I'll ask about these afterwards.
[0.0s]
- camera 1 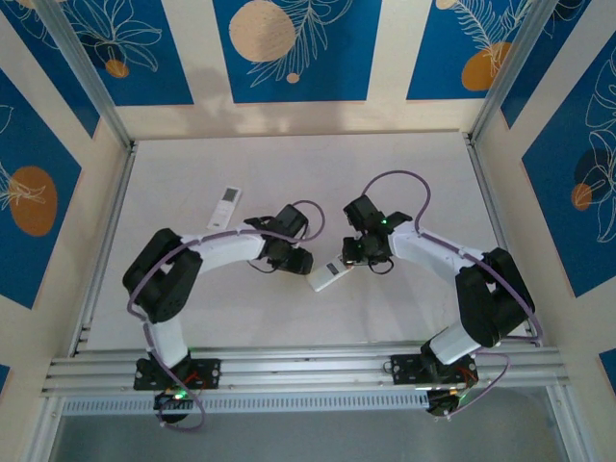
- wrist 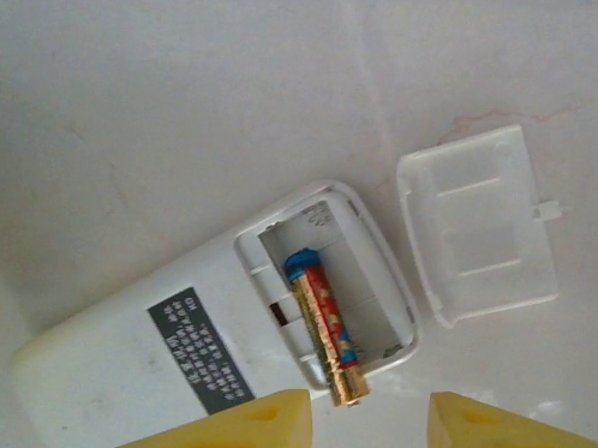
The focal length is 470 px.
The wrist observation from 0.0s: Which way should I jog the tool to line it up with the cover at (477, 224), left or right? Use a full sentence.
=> Measured against the claw, the cover at (477, 224) lies right.
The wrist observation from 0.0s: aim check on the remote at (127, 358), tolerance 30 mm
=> no
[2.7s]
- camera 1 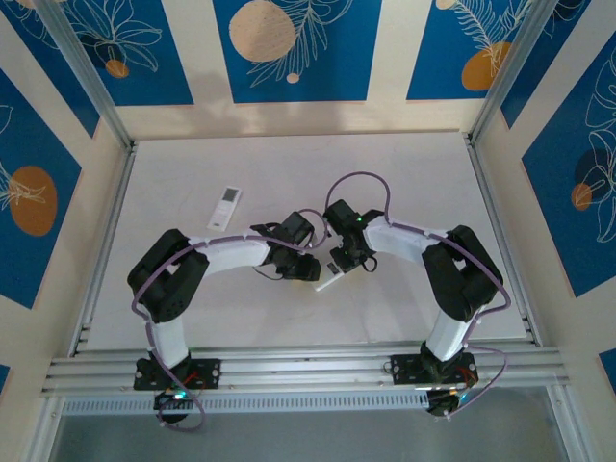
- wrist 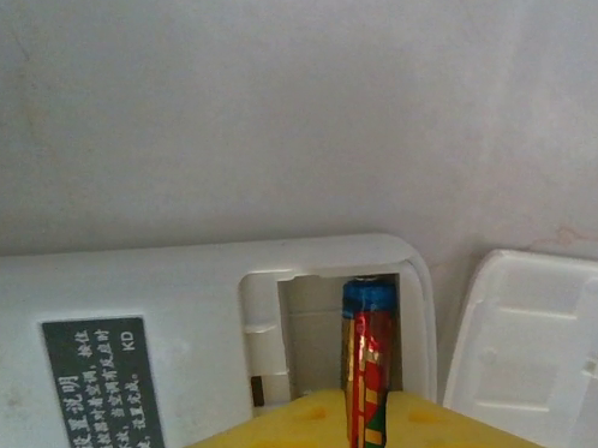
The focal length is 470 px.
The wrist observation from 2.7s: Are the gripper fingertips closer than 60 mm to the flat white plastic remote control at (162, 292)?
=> yes
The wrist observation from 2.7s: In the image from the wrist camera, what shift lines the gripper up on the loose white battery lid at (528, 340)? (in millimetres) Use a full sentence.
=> The lateral and vertical move bringing the gripper in line with the loose white battery lid at (528, 340) is 35 mm to the right and 7 mm up.
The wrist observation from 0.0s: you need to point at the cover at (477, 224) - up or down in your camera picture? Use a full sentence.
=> In image space, the end effector points at the cover at (477, 224) after moving up.
